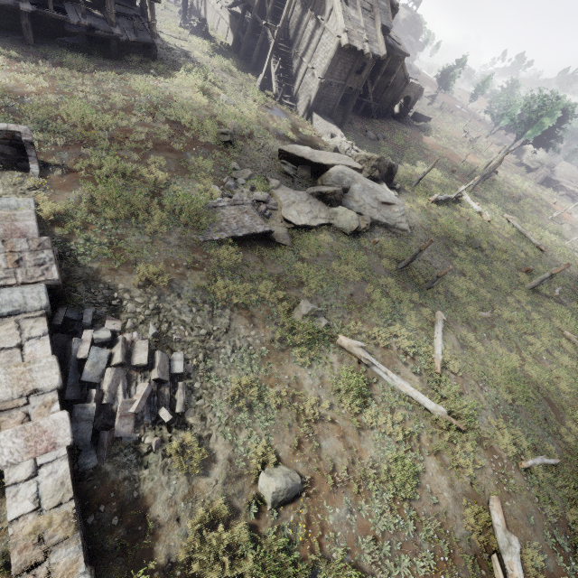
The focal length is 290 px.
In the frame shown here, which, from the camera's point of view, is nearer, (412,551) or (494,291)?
(412,551)

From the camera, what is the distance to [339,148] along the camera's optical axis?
24.1 m

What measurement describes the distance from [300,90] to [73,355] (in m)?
29.2

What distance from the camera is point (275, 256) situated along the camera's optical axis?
12359 millimetres

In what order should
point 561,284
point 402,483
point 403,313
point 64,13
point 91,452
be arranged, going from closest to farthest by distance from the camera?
point 91,452, point 402,483, point 403,313, point 64,13, point 561,284

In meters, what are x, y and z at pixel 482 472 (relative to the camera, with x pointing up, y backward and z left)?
(-5.58, -8.78, -5.89)

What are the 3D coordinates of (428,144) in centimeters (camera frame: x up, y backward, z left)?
(1935, -3881, -1874)

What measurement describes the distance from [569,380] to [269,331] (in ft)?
54.4

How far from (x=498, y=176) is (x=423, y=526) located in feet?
170

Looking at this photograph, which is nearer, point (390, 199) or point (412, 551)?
point (412, 551)

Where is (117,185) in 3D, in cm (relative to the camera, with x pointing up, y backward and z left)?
(374, -1045, 619)

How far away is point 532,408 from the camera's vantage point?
12.6 metres

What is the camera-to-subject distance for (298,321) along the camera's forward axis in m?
10.3

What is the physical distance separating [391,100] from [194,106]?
33.7 meters

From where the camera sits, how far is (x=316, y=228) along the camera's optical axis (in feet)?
49.4

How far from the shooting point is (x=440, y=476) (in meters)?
8.34

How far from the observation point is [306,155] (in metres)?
18.4

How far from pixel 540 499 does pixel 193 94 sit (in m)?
24.7

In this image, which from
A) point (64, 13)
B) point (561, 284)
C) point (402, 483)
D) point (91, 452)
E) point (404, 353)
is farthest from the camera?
point (561, 284)

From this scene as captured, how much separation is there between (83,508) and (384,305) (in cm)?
1091

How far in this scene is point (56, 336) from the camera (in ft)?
20.3

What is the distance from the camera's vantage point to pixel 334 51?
910 inches

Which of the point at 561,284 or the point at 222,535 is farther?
the point at 561,284
